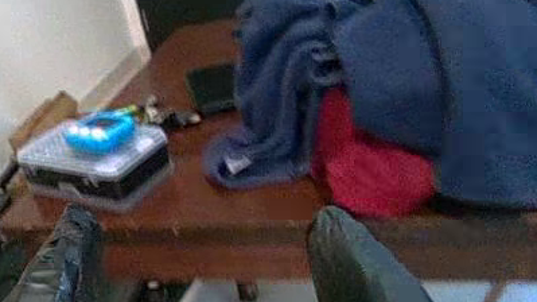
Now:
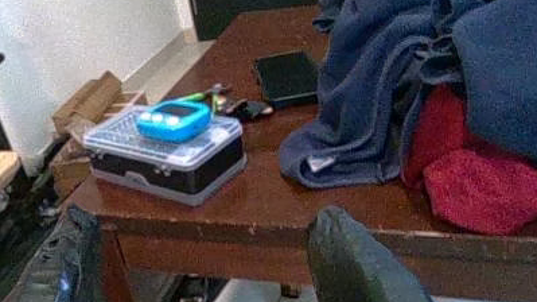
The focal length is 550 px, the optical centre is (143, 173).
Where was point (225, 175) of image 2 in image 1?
[152, 182]
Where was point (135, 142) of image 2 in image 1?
[65, 156]
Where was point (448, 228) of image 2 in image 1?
hidden
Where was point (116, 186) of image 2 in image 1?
[52, 199]
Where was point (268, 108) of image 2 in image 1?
[196, 116]
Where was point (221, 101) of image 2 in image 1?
[153, 113]
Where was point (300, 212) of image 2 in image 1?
[223, 212]
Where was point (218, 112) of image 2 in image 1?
[149, 123]
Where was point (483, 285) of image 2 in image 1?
hidden
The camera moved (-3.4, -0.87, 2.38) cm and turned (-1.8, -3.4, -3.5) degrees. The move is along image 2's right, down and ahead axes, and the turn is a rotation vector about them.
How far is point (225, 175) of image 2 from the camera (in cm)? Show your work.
Match in image 1: (152, 182)
Lens distortion: small
With the camera's turn undone = (152, 182) rotated by (1.8, 3.4, 3.5) degrees = (185, 166)
Parallax in x = 185 - 225 = -40 px
Pixels from centre = 185 - 143 = 42 px
Depth = (focal length × move right - pixels from centre × move ahead) / parallax = (550 × (-3.4) - 42 × 2.38) / (-40) = (-1870 - 99.96) / (-40) = -1969.96 / (-40) = 49.2 cm
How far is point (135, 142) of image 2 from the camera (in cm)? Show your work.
Match in image 1: (65, 156)
Lens distortion: small
With the camera's turn undone = (65, 156) rotated by (1.8, 3.4, 3.5) degrees = (100, 135)
Parallax in x = 100 - 135 = -35 px
Pixels from centre = 100 - 143 = -43 px
Depth = (focal length × move right - pixels from centre × move ahead) / parallax = (550 × (-3.4) - (-43) × 2.38) / (-35) = (-1870 - (-102.34)) / (-35) = -1767.66 / (-35) = 50.5 cm
